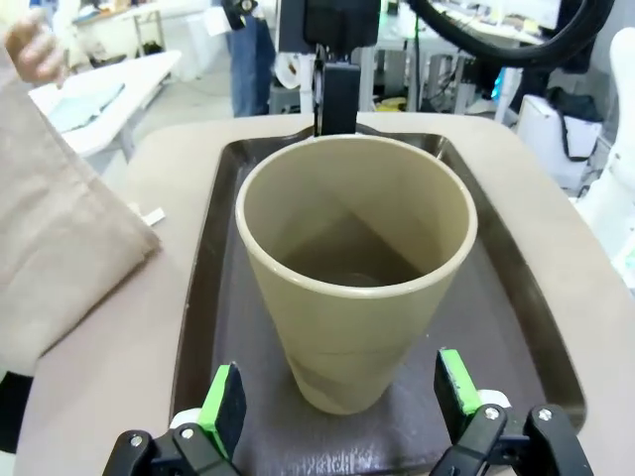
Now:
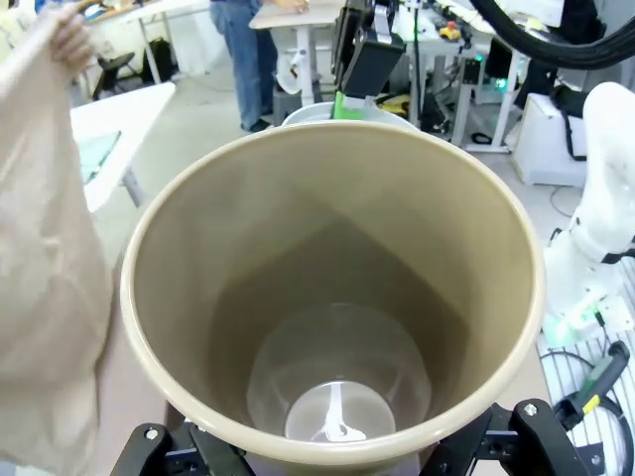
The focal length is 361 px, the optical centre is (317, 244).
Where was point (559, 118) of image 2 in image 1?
[555, 118]
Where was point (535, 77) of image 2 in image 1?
[529, 80]
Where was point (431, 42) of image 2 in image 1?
[431, 40]
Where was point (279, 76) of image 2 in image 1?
[278, 70]
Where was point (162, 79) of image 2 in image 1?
hidden
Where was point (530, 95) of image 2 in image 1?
[525, 97]
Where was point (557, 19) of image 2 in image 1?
[553, 21]
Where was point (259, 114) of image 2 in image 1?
[253, 114]
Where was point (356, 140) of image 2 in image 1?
moved
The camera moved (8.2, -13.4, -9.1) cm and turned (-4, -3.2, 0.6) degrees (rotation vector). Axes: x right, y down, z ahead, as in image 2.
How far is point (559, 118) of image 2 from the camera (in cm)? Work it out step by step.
In image 1: (555, 118)
Lens distortion: too large to triangulate
Depth by eye ≈ 154.2 cm
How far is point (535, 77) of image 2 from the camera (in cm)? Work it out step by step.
In image 1: (529, 80)
Lens distortion: too large to triangulate
Depth by eye ≈ 175.8 cm
